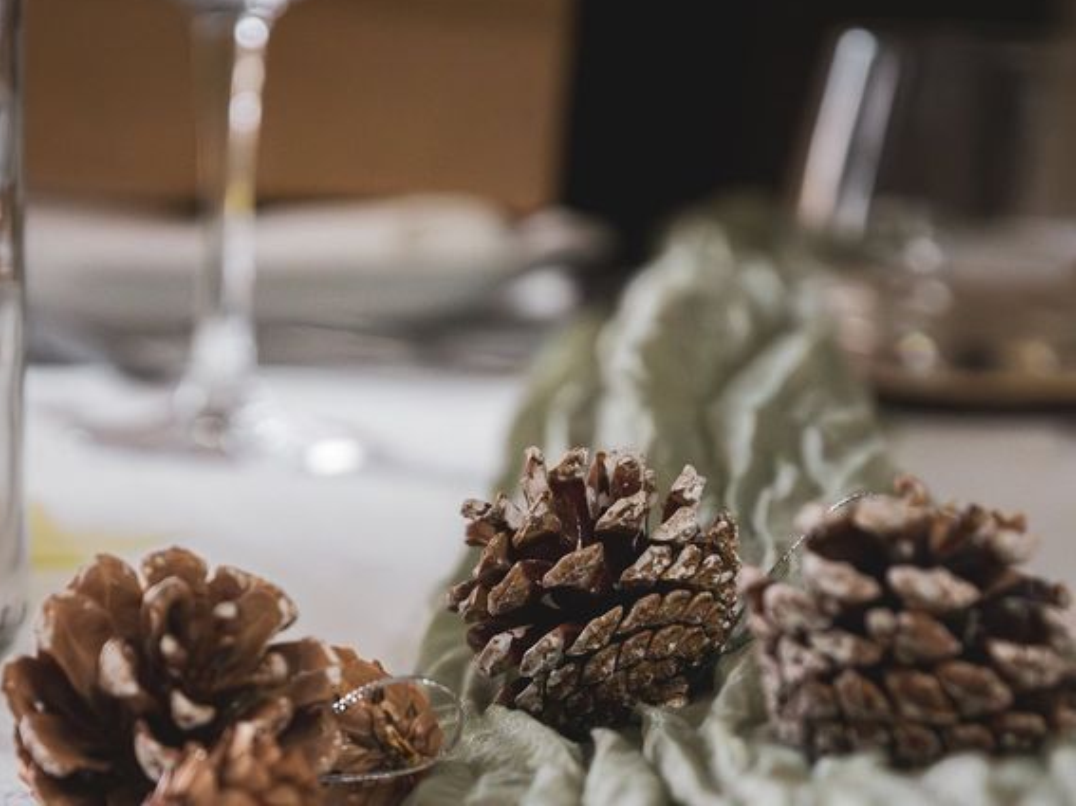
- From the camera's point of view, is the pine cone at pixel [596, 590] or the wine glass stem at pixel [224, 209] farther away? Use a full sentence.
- Looking at the wine glass stem at pixel [224, 209] and the pine cone at pixel [596, 590], the one further back is the wine glass stem.
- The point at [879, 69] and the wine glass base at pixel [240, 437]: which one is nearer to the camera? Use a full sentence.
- Between the point at [879, 69] and the wine glass base at pixel [240, 437], the one that comes first in depth is the wine glass base at pixel [240, 437].
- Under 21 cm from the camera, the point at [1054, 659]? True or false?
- False.
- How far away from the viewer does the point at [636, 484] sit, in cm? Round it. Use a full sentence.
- From the viewpoint of this photo, the point at [636, 484] is 48 cm away.
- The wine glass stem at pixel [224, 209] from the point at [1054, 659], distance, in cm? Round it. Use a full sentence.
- The direct distance between the wine glass stem at pixel [224, 209] and the point at [1054, 659] works out to 34 cm.
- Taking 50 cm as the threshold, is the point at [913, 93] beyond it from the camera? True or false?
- True.
